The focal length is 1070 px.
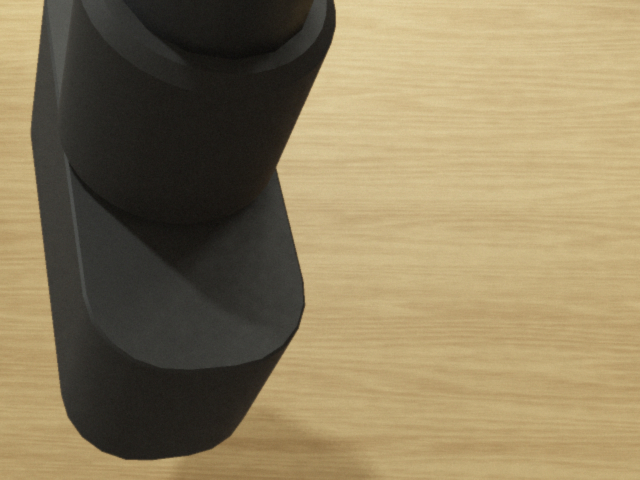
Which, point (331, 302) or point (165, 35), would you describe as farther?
point (331, 302)

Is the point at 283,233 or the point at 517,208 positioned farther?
the point at 517,208

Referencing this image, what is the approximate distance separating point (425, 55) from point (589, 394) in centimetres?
17.3

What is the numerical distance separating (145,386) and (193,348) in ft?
0.047

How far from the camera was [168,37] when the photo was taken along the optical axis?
205 millimetres

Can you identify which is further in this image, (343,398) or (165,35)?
(343,398)

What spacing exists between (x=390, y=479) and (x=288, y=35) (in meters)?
0.282

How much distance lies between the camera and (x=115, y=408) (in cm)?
25.1

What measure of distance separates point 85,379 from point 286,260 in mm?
55

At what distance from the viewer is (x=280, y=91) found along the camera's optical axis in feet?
0.697

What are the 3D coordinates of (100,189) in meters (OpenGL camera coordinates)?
(-0.049, 0.011, -0.241)

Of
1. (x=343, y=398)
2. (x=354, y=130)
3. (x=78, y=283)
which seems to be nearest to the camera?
(x=78, y=283)

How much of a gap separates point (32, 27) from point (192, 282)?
0.325 meters

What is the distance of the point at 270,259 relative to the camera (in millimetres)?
251

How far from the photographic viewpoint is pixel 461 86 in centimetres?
50.1

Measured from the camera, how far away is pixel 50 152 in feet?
0.900

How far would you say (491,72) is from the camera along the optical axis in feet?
1.646

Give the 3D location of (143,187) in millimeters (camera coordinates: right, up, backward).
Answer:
(-38, 11, -234)

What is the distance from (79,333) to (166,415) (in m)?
0.028

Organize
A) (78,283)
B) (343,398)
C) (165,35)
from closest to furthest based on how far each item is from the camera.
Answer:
(165,35), (78,283), (343,398)

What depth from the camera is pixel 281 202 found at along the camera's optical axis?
10.25 inches

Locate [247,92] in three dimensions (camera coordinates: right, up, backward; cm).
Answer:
(-1.4, 2.9, -20.8)

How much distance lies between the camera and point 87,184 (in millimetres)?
244
